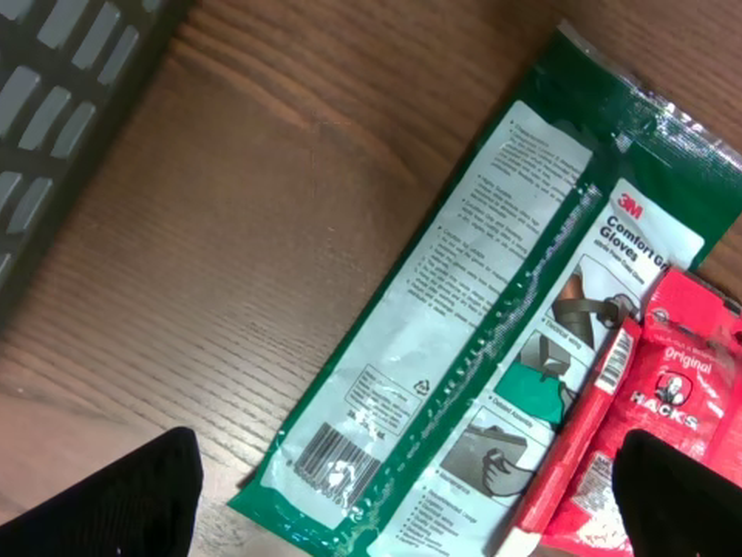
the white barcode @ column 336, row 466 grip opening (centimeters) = 3.7
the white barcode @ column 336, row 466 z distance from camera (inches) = 10.2
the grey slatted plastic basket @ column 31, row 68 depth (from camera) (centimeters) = 16.2
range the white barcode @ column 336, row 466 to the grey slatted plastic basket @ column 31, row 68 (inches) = 8.3
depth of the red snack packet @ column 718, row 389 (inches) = 9.8
